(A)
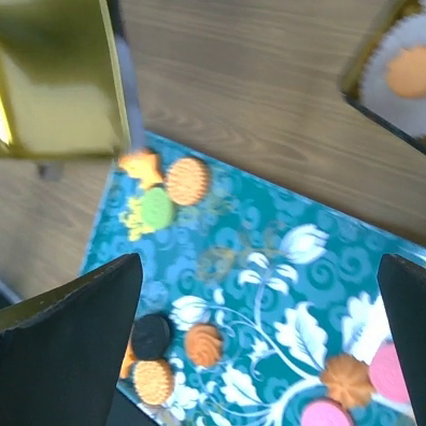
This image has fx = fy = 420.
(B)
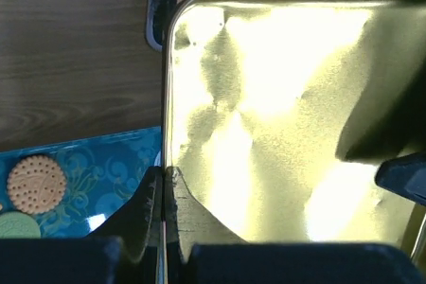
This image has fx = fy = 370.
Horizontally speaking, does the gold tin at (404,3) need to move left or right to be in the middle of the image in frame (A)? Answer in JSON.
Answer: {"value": "left"}
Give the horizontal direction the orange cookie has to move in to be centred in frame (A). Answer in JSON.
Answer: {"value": "left"}
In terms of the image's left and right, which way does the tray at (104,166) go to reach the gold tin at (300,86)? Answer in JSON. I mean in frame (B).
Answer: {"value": "right"}
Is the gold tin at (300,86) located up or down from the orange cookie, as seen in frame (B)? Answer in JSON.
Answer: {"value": "up"}
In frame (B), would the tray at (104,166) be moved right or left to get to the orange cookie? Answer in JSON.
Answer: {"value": "left"}
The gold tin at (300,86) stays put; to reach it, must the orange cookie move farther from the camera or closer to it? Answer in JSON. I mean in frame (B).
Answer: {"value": "closer"}
